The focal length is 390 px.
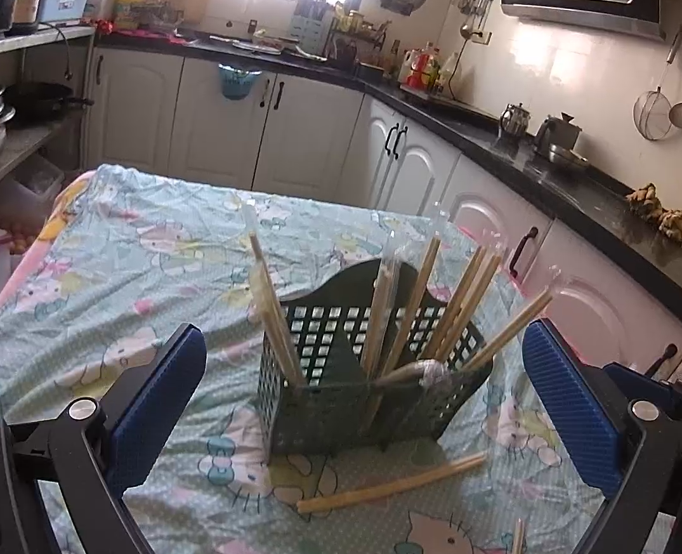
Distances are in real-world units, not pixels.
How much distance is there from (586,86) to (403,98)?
723mm

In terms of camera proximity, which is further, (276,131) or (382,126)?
(276,131)

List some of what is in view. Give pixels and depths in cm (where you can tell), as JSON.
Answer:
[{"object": "cartoon-print tablecloth", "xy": [118, 276], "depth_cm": 42.0}, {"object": "black counter", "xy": [580, 193]}, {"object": "dark green lattice basket", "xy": [359, 389], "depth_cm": 26.9}]

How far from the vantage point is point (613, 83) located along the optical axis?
0.988 m

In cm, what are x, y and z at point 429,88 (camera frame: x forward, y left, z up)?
(180.8, -45.6, 96.0)

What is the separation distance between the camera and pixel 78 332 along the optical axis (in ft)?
1.073

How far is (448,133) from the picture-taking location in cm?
101.1

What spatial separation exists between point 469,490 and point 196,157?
167.7cm

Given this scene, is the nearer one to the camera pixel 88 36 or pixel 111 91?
pixel 88 36

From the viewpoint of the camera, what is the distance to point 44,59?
1104 millimetres

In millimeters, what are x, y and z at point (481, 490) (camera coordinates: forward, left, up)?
(314, -128, -207)

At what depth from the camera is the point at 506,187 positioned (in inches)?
32.86

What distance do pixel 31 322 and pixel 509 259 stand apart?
86.6 centimetres

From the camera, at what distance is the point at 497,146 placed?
972 millimetres

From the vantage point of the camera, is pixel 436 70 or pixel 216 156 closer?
pixel 216 156

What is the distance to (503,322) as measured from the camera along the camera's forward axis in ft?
1.829

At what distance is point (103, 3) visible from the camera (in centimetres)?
126.5

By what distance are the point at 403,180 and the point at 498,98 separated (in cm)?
76.2
